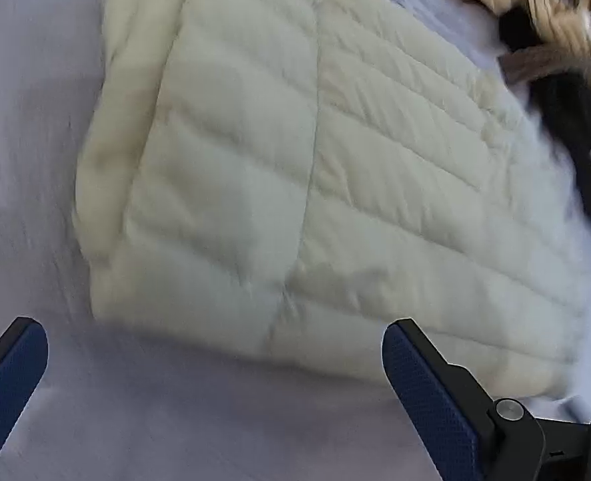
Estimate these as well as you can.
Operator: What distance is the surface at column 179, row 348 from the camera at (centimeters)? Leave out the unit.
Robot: 18
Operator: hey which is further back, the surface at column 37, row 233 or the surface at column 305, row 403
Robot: surface at column 305, row 403
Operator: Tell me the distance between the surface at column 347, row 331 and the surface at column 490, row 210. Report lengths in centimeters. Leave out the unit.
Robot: 14
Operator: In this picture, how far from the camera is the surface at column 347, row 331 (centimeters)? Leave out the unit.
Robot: 18
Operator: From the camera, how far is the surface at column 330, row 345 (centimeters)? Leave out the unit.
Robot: 18
